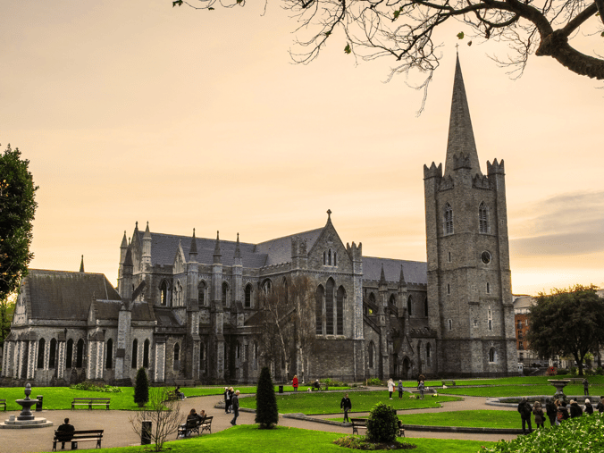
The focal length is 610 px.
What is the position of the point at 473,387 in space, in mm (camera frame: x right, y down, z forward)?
(15285, 14368, 54161)

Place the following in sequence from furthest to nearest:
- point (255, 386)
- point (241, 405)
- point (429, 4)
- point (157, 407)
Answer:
1. point (255, 386)
2. point (241, 405)
3. point (157, 407)
4. point (429, 4)

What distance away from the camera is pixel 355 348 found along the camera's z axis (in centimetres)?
6568

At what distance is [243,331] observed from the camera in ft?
207

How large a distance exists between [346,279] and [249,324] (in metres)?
11.6

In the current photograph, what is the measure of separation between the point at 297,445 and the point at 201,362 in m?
42.9

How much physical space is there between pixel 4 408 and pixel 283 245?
129 ft

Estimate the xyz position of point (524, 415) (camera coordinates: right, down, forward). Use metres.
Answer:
(8.70, 7.36, 23.59)

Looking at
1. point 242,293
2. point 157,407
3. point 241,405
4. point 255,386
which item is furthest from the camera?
point 242,293

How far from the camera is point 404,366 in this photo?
241 feet

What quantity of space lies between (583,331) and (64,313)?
50525 millimetres

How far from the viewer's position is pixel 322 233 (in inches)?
2621

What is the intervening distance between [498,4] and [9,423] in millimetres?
28545

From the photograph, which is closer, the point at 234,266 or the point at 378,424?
the point at 378,424

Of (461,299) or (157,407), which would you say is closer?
(157,407)

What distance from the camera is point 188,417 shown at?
26.0m

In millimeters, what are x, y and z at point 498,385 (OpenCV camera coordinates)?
(18008, 14606, 55592)

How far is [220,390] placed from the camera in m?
51.9

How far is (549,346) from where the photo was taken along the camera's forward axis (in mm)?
63629

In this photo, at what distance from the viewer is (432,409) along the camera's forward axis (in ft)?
113

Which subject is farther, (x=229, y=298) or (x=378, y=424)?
(x=229, y=298)

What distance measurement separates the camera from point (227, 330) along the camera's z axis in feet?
211

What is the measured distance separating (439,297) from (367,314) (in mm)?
12492
